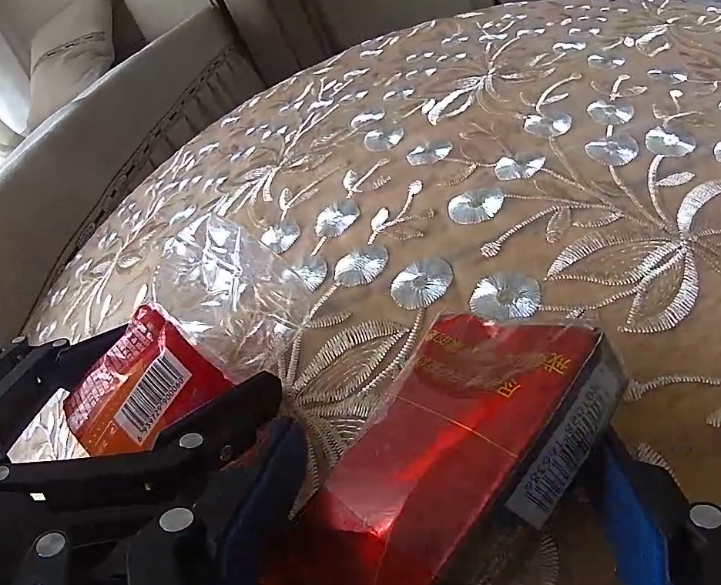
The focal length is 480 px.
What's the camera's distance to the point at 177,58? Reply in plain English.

That's 85.7 centimetres.

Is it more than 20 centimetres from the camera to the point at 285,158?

Yes

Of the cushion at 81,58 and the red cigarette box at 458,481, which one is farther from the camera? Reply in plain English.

Farther: the cushion

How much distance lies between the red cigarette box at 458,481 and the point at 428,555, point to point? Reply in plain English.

1.5 centimetres or so.

